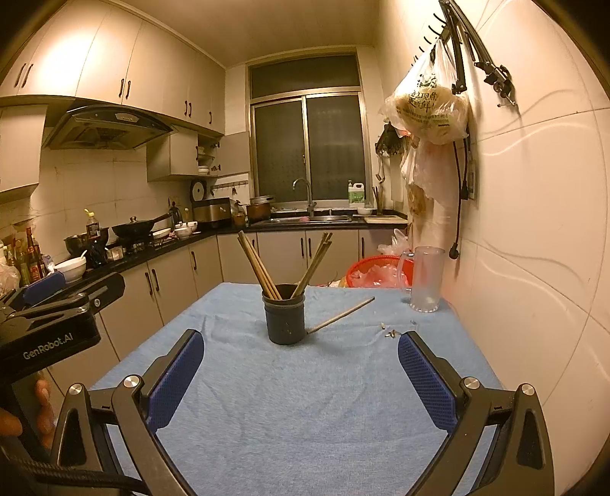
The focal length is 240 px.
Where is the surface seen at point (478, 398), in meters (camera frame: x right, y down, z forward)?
(0.063, 0.048, 0.055)

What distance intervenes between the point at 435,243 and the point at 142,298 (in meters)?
1.469

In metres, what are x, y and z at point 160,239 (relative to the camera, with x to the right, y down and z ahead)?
(-1.000, -0.175, 1.441)

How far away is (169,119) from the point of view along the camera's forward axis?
1.293m

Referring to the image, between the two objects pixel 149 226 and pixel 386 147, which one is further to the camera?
pixel 386 147

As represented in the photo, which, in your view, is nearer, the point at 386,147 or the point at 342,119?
the point at 386,147

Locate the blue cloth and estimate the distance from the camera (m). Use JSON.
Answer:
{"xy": [305, 401], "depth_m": 0.299}

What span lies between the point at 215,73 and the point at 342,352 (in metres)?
2.614

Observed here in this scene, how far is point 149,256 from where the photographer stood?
1.087 metres

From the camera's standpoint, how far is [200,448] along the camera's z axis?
0.206m

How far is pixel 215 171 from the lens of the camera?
216.4 cm

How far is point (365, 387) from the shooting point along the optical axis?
12.39 inches

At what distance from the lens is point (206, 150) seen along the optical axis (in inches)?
80.73

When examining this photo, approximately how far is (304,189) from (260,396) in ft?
6.770

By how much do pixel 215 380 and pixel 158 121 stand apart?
1.526 metres

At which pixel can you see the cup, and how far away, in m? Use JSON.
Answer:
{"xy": [285, 319], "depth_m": 0.422}

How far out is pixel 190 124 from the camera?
59.58 inches

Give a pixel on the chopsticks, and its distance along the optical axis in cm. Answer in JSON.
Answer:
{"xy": [259, 267], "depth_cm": 44.5}

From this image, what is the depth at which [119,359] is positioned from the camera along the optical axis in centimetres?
82.4

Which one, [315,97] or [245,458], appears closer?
[245,458]
